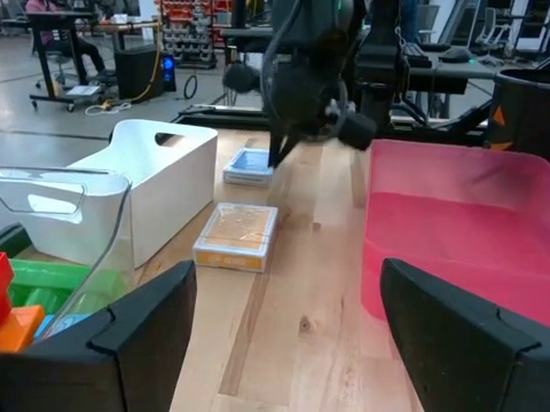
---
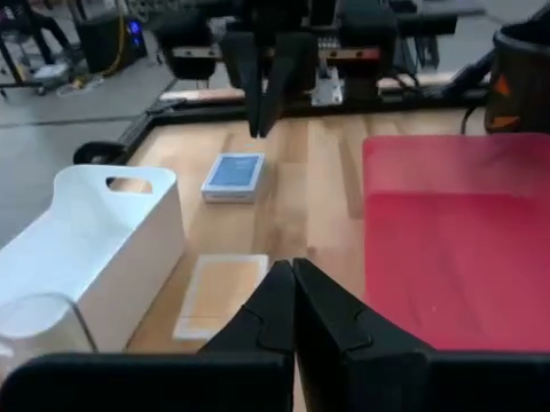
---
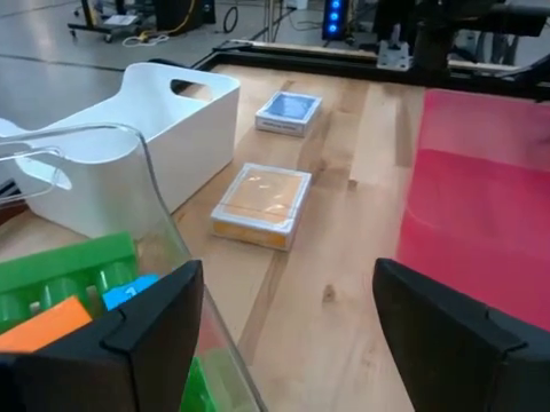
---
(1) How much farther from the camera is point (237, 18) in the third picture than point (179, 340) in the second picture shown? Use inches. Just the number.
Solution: 161
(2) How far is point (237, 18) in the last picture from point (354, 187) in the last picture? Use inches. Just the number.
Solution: 180
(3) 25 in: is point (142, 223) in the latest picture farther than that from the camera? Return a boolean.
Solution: false
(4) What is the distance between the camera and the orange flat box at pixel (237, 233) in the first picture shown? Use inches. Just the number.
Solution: 14
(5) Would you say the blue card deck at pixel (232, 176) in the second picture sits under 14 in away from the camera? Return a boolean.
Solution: false
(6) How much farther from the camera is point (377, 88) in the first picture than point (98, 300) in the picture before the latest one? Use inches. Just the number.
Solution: 16
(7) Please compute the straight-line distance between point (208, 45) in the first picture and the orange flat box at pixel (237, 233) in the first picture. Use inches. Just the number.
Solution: 213
